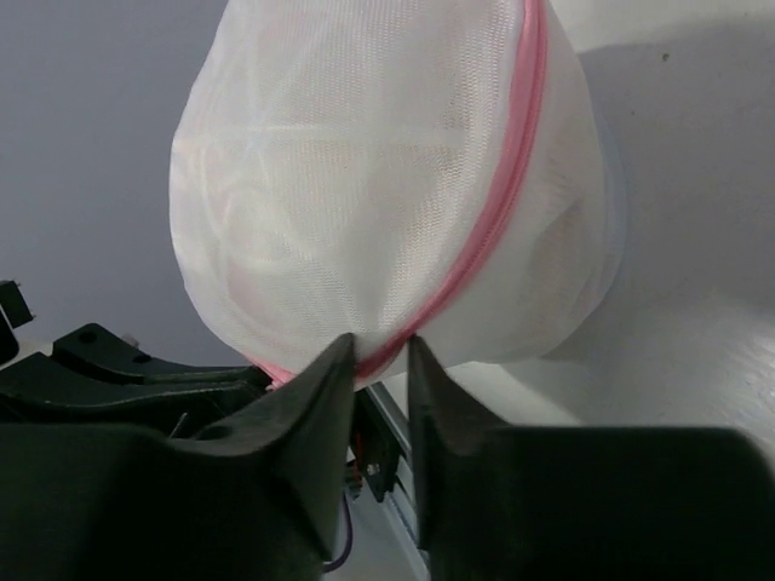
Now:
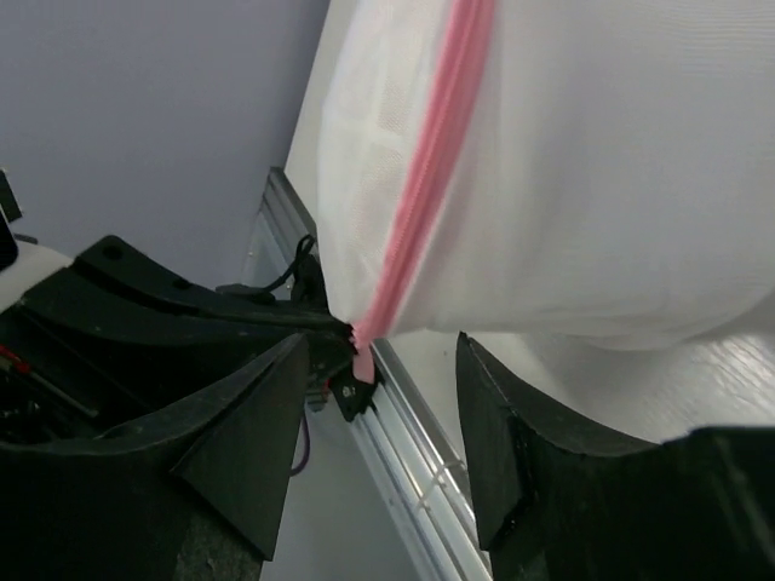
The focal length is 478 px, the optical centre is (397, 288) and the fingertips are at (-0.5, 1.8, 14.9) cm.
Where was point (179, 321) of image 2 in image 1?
[123, 389]
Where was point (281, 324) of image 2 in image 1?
[203, 381]
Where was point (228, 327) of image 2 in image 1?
[165, 389]
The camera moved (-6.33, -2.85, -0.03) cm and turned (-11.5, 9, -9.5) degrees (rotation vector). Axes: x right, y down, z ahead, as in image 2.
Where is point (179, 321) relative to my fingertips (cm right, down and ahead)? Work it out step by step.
In image 1: (123, 389)
Lens distortion: small
Without the rotation = (123, 389) rotated by (11.5, -9, 9.5) degrees = (11, 240)
Disparity in x = 11 - 179 = -168 px
Pixels from centre = 11 - 397 = -386 px
Depth = (focal length * move right - pixels from centre * move ahead) / disparity = (478 * (-6.33) - (-386) * (-0.03)) / (-168) = (-3025.74 - 11.58) / (-168) = -3037.32 / (-168) = 18.1 cm
Right of the camera = (x - centre x) * depth / focal length = (179 - 397) * 18.1 / 478 = -8.3 cm
Down from the camera = (y - centre y) * depth / focal length = (321 - 288) * 18.1 / 478 = 1.2 cm
Offset = (right, down, depth) - fingertips = (-8.3, 1.2, 18.1) - (-0.5, 1.8, 14.9) = (-7.8, -0.6, 3.2) cm
Between the fingers? no
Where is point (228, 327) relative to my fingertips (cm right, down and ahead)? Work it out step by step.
In image 1: (165, 389)
Lens distortion: small
Without the rotation = (165, 389) rotated by (11.5, -9, 9.5) degrees = (61, 248)
Disparity in x = 61 - 228 = -167 px
Pixels from centre = 61 - 397 = -336 px
Depth = (focal length * move right - pixels from centre * move ahead) / disparity = (478 * (-6.33) - (-336) * (-0.03)) / (-167) = (-3025.74 - 10.08) / (-167) = -3035.82 / (-167) = 18.2 cm
Right of the camera = (x - centre x) * depth / focal length = (228 - 397) * 18.2 / 478 = -6.4 cm
Down from the camera = (y - centre y) * depth / focal length = (327 - 288) * 18.2 / 478 = 1.5 cm
Offset = (right, down, depth) - fingertips = (-6.4, 1.5, 18.2) - (-0.5, 1.8, 14.9) = (-5.9, -0.3, 3.3) cm
Between the fingers? no
